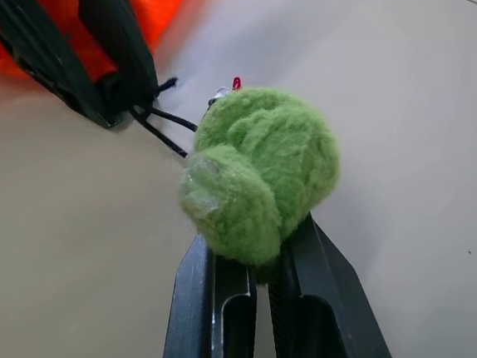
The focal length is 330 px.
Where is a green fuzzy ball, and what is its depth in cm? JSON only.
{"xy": [263, 165], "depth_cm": 6.8}
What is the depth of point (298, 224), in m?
0.073
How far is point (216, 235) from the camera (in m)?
0.062
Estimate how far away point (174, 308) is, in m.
0.061
